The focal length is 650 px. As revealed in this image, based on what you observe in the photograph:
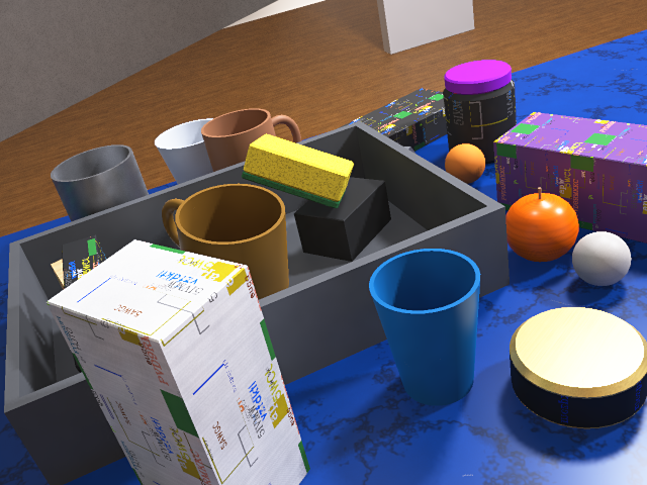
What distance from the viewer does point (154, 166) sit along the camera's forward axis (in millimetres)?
2714

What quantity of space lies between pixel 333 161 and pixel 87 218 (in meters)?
0.25

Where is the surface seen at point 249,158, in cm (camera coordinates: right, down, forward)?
(-6.6, -7.5, 57.4)

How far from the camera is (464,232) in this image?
49.5 centimetres

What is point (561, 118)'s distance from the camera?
0.62m

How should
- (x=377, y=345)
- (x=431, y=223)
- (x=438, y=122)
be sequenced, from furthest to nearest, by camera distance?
(x=438, y=122) > (x=431, y=223) > (x=377, y=345)

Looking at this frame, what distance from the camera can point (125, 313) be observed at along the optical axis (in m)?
0.32

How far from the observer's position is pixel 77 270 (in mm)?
470

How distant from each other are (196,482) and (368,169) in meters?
0.43

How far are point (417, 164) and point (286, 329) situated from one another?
219mm

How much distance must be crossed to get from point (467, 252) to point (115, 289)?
0.28 m

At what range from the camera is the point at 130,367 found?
1.068 feet

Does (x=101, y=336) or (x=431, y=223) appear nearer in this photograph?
(x=101, y=336)

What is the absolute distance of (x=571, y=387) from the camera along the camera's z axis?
1.270ft

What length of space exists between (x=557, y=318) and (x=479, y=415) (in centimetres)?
8.5

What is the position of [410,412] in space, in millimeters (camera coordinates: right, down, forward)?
(60, 116, 441)

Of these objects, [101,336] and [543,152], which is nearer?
[101,336]

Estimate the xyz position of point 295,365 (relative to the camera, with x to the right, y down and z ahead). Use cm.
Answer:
(-2.1, 9.2, 48.4)

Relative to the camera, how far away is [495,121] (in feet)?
2.30

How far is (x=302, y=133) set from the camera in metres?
2.69

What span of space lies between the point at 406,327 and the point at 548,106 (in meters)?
0.55

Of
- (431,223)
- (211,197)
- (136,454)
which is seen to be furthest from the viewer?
(431,223)

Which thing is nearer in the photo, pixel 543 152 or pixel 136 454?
pixel 136 454
